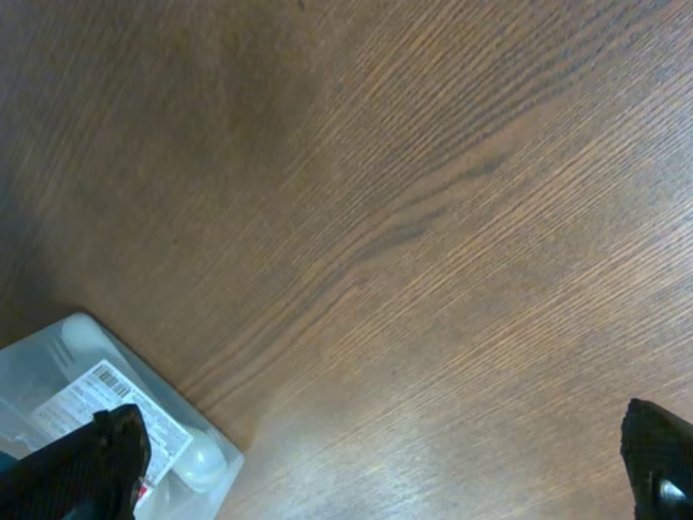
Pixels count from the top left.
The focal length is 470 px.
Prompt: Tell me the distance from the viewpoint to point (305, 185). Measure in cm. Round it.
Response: 26 centimetres.

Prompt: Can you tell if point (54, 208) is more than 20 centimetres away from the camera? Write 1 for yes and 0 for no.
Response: 1

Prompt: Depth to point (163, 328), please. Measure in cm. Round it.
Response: 33 centimetres.

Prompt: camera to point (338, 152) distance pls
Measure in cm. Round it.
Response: 24 centimetres.

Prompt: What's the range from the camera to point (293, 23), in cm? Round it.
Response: 23 centimetres.

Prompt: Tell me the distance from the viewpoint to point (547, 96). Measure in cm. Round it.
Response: 20 centimetres.

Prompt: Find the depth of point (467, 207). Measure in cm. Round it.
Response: 23 centimetres.

